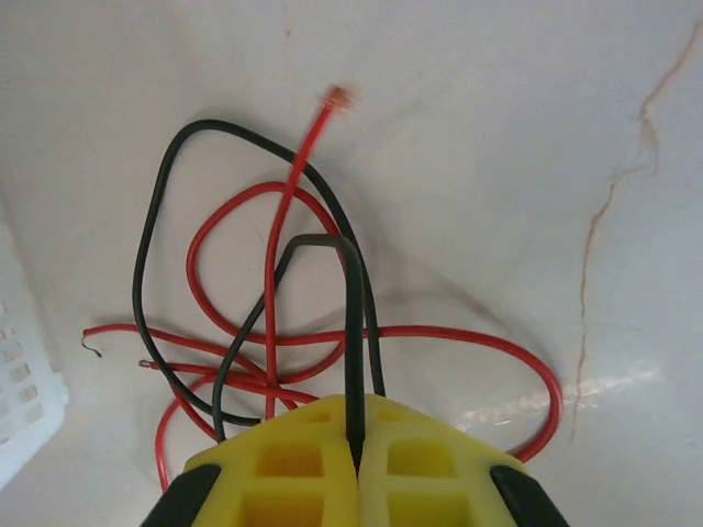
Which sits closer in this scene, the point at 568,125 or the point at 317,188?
the point at 568,125

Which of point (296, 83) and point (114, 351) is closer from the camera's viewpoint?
point (296, 83)

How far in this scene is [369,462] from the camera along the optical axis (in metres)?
0.07

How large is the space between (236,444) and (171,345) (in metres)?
0.12

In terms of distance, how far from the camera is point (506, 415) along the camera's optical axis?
0.12 meters

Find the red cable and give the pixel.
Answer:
(461, 333)

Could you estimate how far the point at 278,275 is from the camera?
0.467 ft

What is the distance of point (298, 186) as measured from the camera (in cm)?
13.0

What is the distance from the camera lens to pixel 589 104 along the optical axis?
96 mm

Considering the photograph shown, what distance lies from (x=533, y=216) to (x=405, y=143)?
0.04 meters

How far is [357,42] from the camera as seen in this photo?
0.370ft

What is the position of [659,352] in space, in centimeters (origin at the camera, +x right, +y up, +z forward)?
(7.6, -2.2, 10.4)

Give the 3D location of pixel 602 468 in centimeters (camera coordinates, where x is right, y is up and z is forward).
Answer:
(7.0, -5.7, 11.8)

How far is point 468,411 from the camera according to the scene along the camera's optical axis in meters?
0.13

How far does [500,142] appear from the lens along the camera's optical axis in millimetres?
106

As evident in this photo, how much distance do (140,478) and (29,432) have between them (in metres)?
0.06

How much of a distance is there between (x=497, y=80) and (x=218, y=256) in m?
0.10

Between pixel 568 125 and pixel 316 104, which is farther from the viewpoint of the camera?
pixel 316 104
